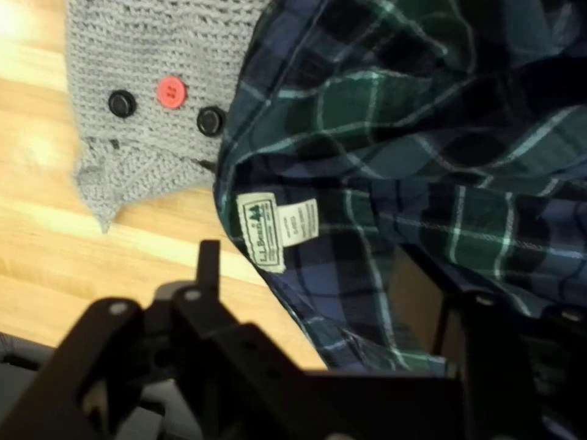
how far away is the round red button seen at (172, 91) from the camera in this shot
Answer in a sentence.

Its depth is about 276 mm.

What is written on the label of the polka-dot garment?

The garment with the label is plaid, not polka-dot, and its label reads L.L.Bean.

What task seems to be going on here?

Handling or folding clothes

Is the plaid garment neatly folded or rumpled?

Rumpled

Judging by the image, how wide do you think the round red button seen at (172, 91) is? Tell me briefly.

19 mm or so.

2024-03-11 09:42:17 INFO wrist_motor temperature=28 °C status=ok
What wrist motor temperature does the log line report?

28 °C

